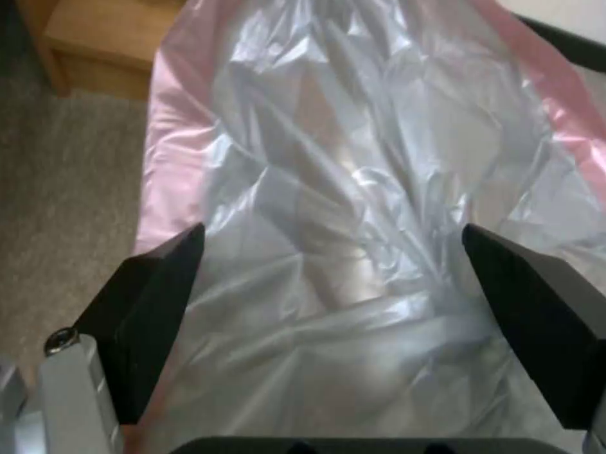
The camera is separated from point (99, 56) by 360 mm.
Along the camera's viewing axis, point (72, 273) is 332 mm out.
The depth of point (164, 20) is 395 mm.
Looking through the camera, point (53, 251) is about 333 mm away.
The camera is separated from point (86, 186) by 363 mm.
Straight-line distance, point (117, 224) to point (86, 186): 50 mm.
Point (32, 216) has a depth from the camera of 337 mm.
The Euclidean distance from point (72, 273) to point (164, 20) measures 251 mm.
